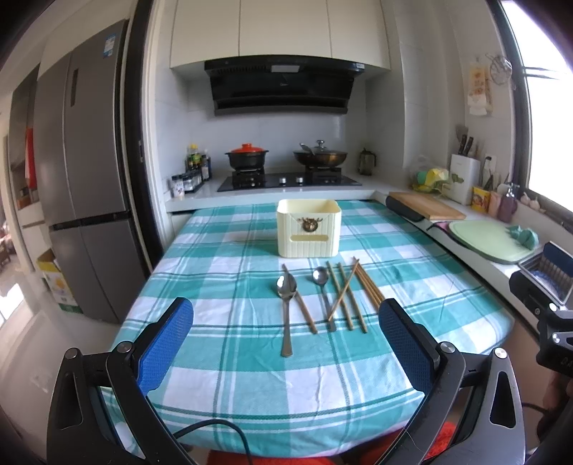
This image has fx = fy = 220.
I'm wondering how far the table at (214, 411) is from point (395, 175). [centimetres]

135.0 centimetres or so.

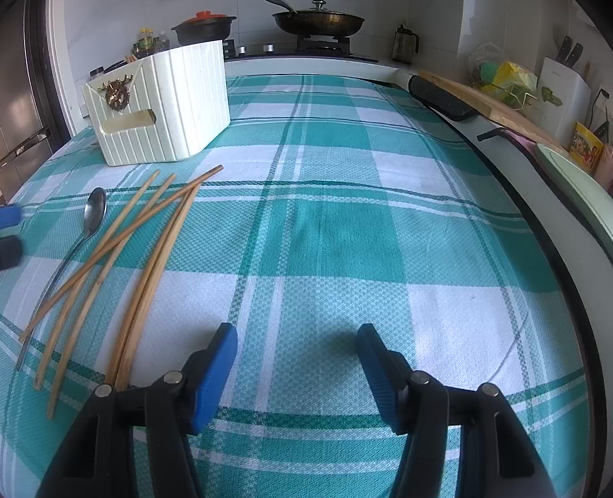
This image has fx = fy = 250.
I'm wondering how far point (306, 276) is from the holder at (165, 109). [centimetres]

21.1 centimetres or so.

